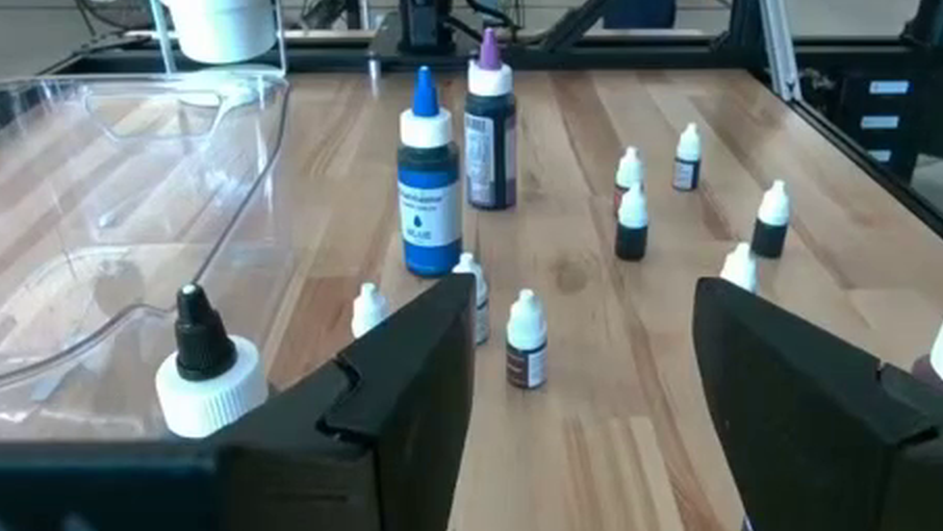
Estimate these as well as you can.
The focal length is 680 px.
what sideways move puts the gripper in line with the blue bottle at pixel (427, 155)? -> 6.9 centimeters left
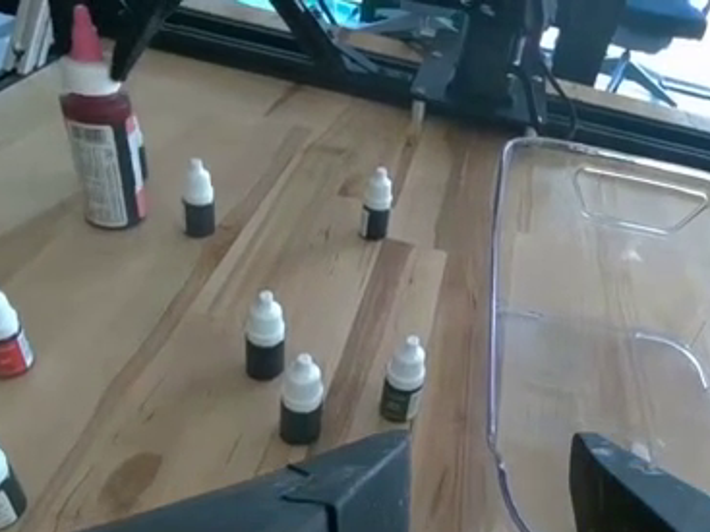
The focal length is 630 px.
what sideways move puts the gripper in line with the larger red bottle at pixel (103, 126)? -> 19.3 centimeters left
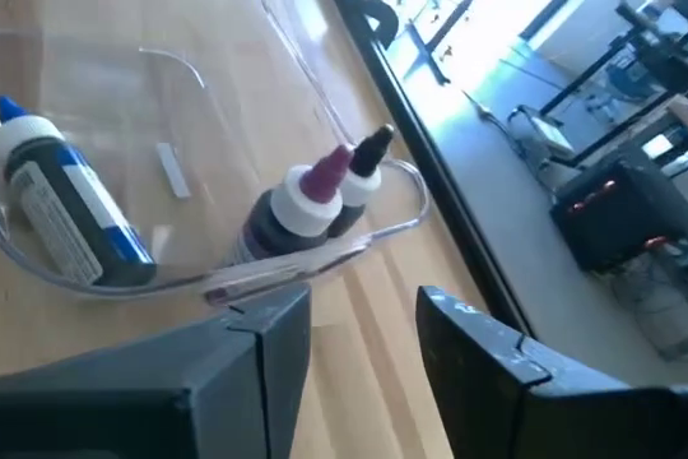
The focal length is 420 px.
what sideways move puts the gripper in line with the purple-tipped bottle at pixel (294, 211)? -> 2.4 centimeters left
